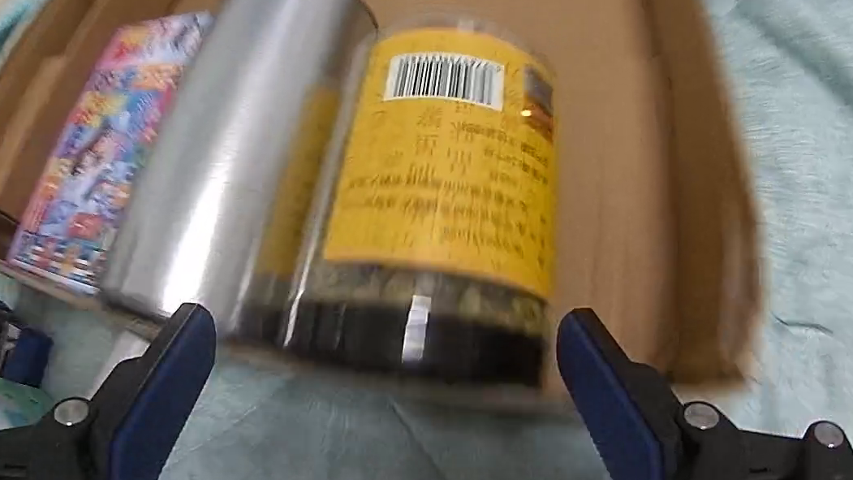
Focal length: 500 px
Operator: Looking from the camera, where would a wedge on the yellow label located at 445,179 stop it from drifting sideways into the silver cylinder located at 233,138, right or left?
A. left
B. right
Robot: A.
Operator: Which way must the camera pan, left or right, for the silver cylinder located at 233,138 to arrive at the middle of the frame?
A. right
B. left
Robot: B.
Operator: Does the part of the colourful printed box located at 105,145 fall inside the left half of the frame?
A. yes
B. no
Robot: A.
